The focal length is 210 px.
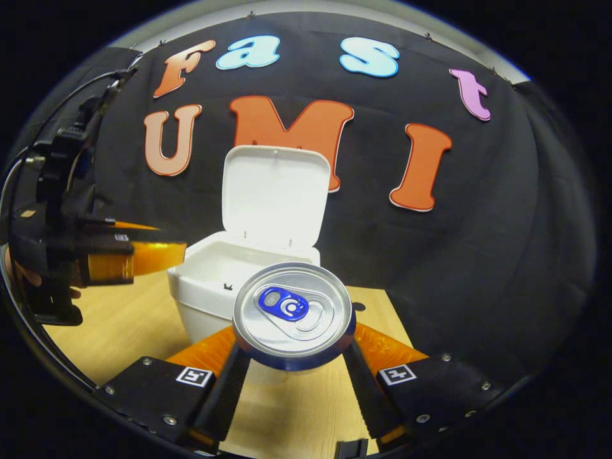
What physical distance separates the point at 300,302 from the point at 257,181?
0.30 m

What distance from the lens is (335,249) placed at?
0.66 m

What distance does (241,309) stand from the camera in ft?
0.32

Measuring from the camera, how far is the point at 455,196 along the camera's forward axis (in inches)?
20.04

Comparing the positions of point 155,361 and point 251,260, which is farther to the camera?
point 251,260

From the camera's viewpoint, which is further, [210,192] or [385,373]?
[210,192]

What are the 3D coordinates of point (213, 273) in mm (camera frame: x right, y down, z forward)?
(-180, 98, 359)

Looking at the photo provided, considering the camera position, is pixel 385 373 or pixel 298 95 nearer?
pixel 385 373

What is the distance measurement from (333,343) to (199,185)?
2.220 feet

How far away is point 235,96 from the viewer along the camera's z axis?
45.4 cm

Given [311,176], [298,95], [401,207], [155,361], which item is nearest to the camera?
[155,361]

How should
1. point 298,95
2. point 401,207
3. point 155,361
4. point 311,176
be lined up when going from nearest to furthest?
1. point 155,361
2. point 311,176
3. point 298,95
4. point 401,207

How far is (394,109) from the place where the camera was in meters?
0.43

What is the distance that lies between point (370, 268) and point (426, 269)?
222 millimetres

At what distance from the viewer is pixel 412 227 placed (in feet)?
1.92

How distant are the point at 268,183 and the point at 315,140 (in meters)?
0.25

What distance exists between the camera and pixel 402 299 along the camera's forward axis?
71.9 cm

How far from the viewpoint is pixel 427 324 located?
0.64 metres

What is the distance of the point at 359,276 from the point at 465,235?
16.43 inches

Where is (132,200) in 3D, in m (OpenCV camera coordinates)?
(-0.766, -0.156, 0.655)

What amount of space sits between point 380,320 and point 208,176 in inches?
29.69

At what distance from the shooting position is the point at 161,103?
1.528 ft

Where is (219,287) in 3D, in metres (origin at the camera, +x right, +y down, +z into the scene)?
(-0.093, 0.072, 0.199)
